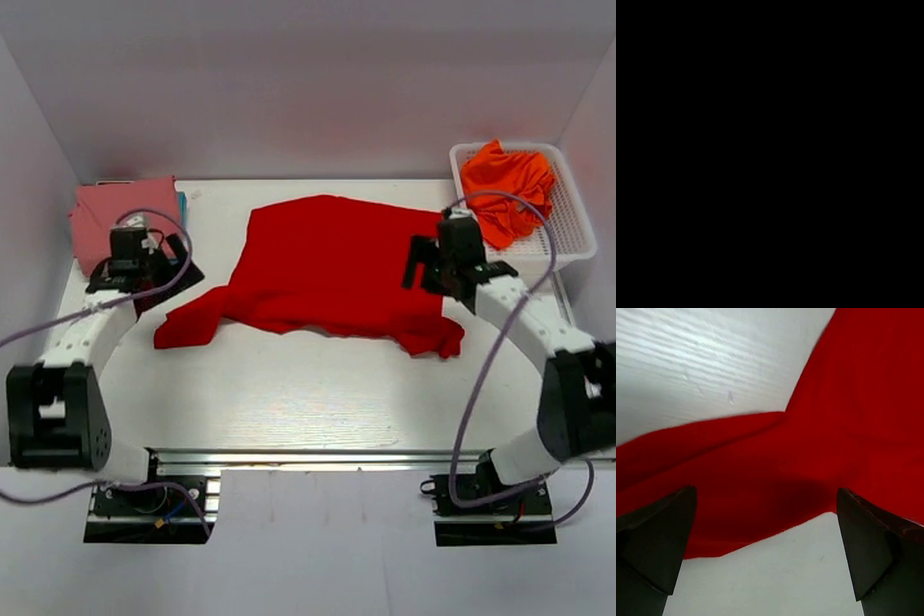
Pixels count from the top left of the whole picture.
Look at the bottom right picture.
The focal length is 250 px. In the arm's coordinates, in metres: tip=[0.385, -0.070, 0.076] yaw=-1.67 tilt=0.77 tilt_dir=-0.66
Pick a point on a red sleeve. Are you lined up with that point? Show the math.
Red sleeve: pixel (735, 463)
Where the gripper would land, going straight down: (738, 472)
Error right in the picture: about -0.003 m
Error up in the picture: about 0.009 m
Picture right, in the arm's axes = (cos(yaw), sin(yaw)) = (cos(-1.67), sin(-1.67)) = (-0.099, -0.995)
Picture up, in the arm's axes = (-sin(yaw), cos(yaw)) = (0.995, -0.099)
Move = error right * picture right + error up * picture up = -0.003 * (-0.099, -0.995) + 0.009 * (0.995, -0.099) = (0.009, 0.002) m
New position = tip + move = (0.385, -0.070) + (0.009, 0.002) = (0.394, -0.068) m
Length of the move = sqrt(0.009^2 + 0.002^2) = 0.009 m
Lined up (within 0.02 m)? 0.009 < 0.02, so yes
